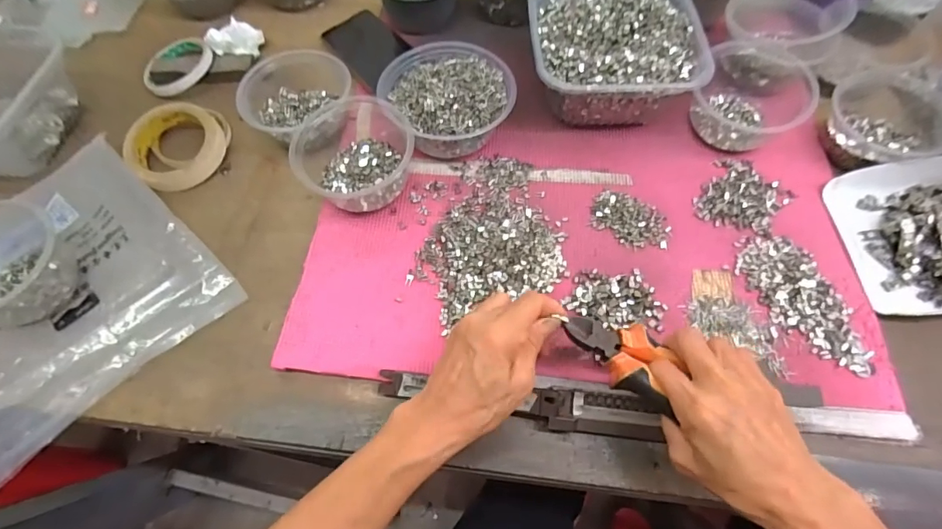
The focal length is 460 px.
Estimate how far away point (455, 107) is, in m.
0.465
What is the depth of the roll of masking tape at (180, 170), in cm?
49.6
